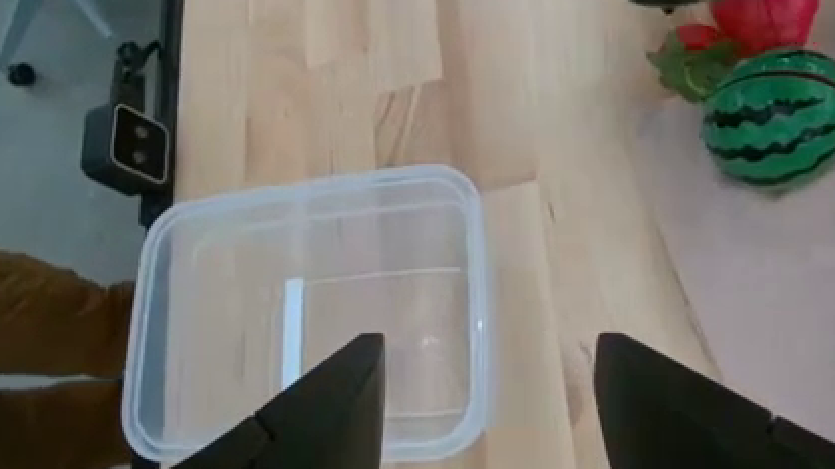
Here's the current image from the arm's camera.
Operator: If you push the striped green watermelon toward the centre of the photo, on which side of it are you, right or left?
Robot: Right
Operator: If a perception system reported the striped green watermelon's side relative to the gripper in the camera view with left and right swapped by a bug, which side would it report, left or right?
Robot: Left
